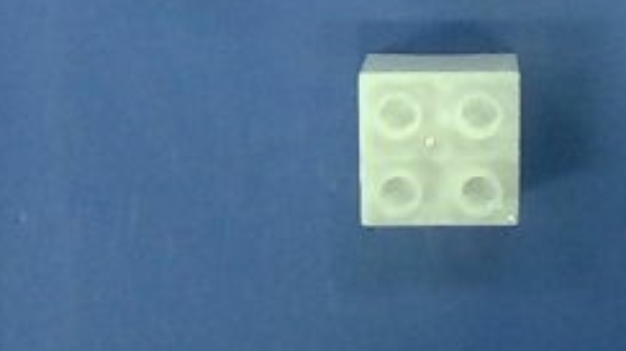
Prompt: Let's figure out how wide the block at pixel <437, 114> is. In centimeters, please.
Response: 3.2cm

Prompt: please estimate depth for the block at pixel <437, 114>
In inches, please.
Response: 9.5in

